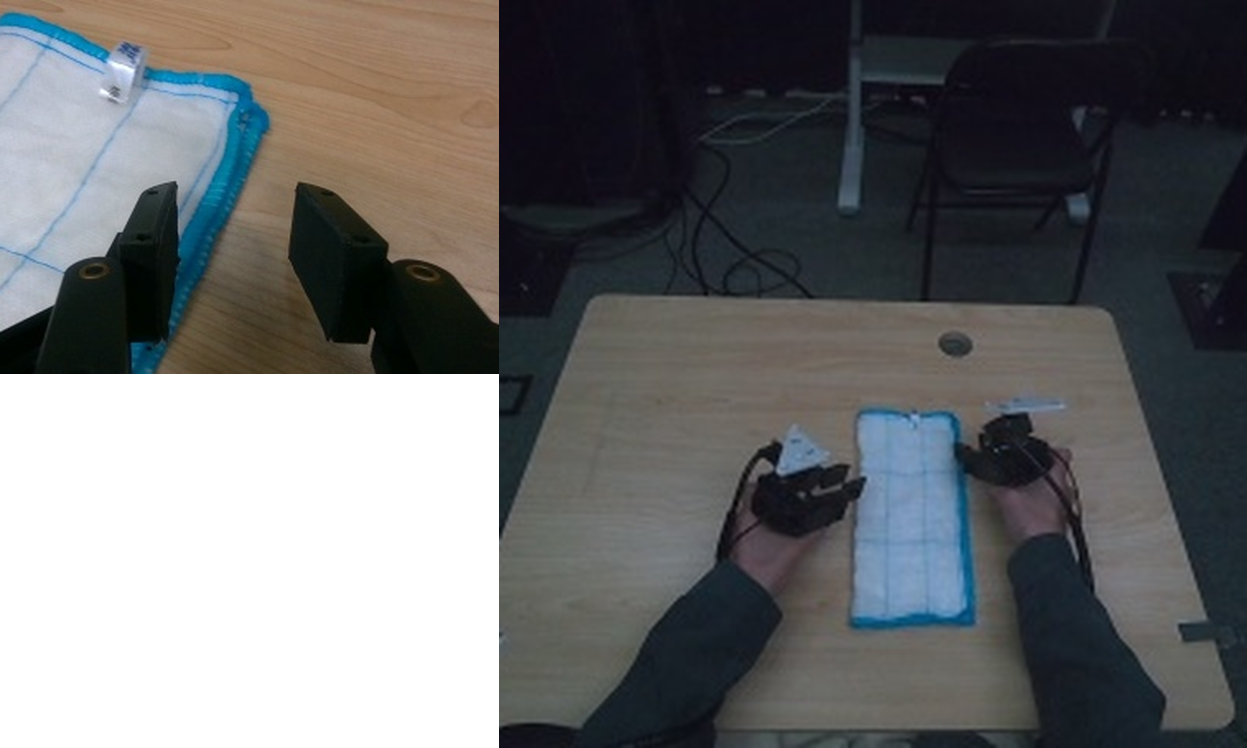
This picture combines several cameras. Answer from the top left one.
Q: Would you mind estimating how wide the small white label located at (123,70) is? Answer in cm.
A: About 1.5 cm
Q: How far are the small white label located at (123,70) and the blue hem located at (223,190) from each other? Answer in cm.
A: About 6.3 cm
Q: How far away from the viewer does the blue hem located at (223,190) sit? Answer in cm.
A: About 12.9 cm
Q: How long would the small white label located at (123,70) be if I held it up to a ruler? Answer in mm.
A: About 25 mm
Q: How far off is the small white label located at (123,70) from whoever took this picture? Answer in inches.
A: About 5.6 in
